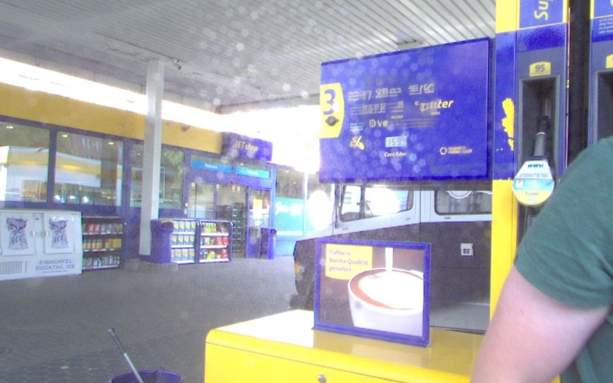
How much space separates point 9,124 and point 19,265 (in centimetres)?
322

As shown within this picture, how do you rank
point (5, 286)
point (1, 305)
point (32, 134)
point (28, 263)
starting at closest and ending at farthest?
point (1, 305), point (5, 286), point (28, 263), point (32, 134)

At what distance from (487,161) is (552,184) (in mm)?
140

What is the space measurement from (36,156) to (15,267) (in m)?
7.53

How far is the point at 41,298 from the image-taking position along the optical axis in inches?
333

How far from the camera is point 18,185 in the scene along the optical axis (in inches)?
617

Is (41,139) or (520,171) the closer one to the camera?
(520,171)

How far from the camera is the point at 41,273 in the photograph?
33.3 feet

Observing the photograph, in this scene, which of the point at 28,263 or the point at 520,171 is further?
the point at 28,263

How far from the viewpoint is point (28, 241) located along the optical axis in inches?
392

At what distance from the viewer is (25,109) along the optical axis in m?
10.8

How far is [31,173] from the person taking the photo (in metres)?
15.9

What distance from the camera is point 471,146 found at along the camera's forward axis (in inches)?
48.1

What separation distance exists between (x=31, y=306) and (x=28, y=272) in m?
2.43

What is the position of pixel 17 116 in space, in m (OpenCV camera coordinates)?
(-5.53, -1.38, 10.65)

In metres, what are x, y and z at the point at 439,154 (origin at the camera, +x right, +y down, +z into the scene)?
(0.31, -0.08, 1.25)

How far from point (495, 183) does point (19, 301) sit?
27.6ft

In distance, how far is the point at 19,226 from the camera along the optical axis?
9.86 metres

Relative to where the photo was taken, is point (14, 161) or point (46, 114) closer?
point (46, 114)

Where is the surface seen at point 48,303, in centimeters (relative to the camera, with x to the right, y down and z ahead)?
(-375, 158, 807)

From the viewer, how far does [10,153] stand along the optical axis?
15.7m

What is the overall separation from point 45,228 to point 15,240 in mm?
625

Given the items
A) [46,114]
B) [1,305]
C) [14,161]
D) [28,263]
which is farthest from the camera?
[14,161]
